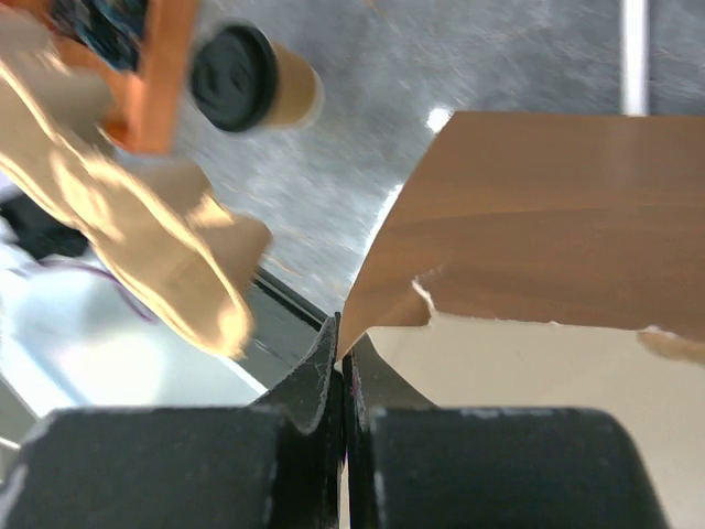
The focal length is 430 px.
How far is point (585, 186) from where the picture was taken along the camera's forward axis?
0.919 ft

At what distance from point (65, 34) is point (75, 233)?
0.761ft

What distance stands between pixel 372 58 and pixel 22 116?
0.28 meters

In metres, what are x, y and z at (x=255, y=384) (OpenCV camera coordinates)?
(-0.123, 0.152, 0.554)

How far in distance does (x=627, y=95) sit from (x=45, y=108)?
357 mm

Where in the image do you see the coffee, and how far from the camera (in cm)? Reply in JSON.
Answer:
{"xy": [248, 83], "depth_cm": 34.0}

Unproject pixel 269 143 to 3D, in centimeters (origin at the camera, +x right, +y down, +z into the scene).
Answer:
(-8.9, -13.3, 47.1)

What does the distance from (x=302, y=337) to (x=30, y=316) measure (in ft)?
2.12

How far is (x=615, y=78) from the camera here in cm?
31.1

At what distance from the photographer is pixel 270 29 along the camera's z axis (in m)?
0.44

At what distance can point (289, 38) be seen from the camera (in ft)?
1.42

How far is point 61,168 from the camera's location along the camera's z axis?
0.20 metres

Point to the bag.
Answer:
(551,220)

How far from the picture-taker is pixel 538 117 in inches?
13.13

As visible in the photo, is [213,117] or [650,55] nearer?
[650,55]

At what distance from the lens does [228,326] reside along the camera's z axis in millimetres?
216

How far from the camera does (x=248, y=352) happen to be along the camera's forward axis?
0.55m

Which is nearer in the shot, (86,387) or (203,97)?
(203,97)

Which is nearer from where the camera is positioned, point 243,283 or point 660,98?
point 243,283
